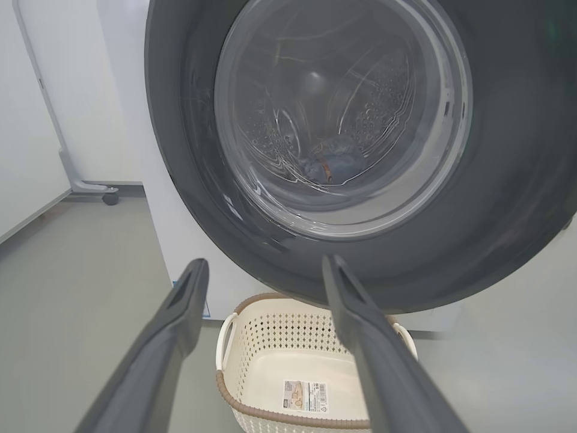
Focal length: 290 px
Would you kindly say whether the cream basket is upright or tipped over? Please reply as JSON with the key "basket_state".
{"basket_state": "upright"}
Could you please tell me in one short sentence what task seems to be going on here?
A gripper seems to be doing laundry at a washing machine.
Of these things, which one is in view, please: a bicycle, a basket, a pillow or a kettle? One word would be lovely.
Basket
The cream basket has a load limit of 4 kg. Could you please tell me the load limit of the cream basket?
4 kg
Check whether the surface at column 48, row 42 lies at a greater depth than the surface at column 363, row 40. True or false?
True
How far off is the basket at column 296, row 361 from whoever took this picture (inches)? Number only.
22.7
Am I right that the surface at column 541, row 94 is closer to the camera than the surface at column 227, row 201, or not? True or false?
True
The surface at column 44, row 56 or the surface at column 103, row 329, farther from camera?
surface at column 44, row 56
